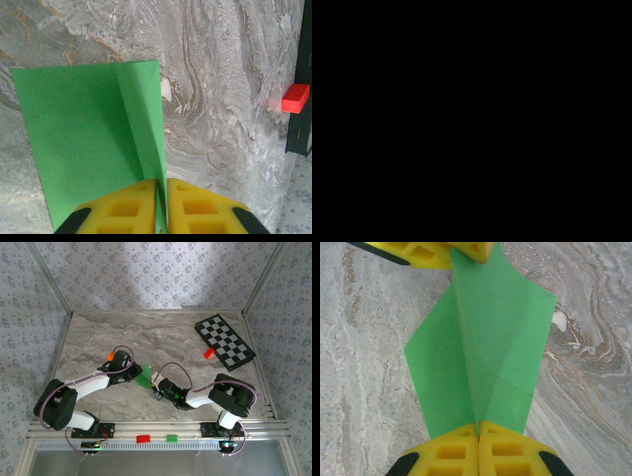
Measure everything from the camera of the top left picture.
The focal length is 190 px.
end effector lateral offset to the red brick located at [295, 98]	right by 0.26 m
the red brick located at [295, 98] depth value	0.36 m
